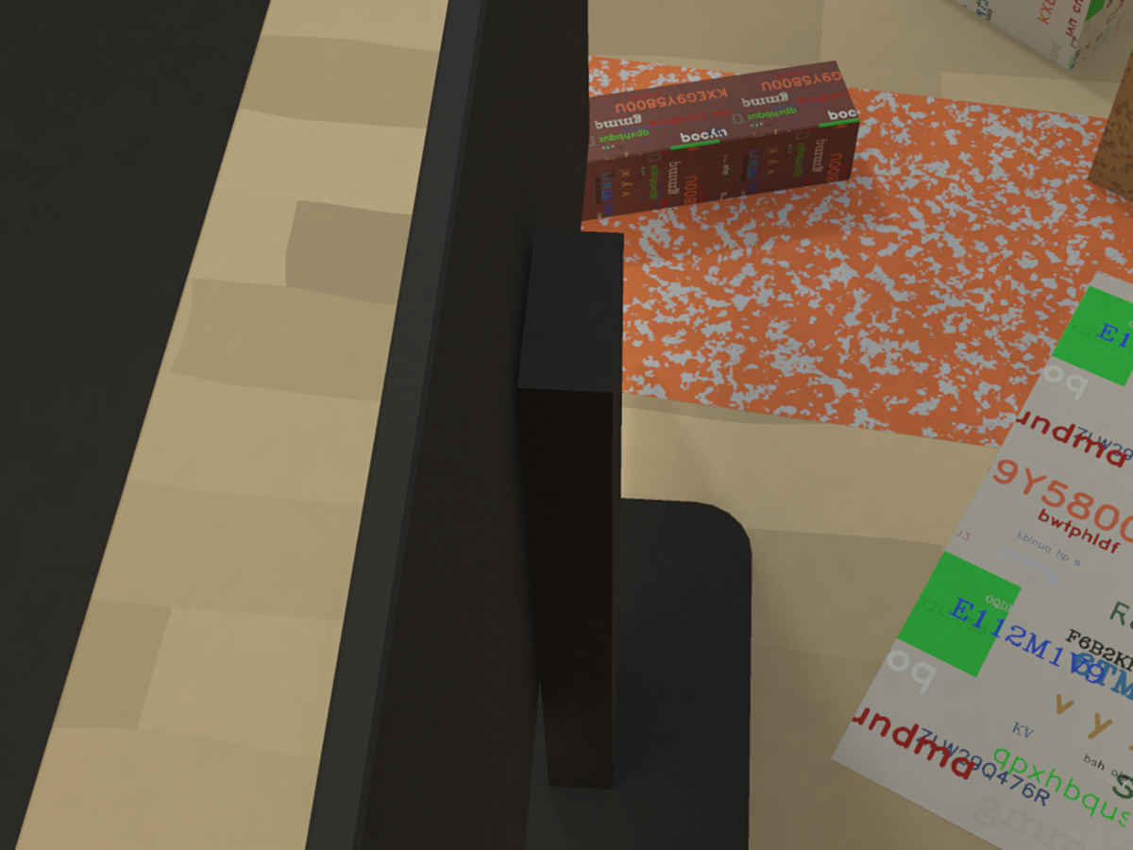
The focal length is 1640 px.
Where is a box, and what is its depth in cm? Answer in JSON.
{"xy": [718, 139], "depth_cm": 80.4}
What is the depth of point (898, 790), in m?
0.66
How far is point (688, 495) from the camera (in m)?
0.74
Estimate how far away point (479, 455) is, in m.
0.36
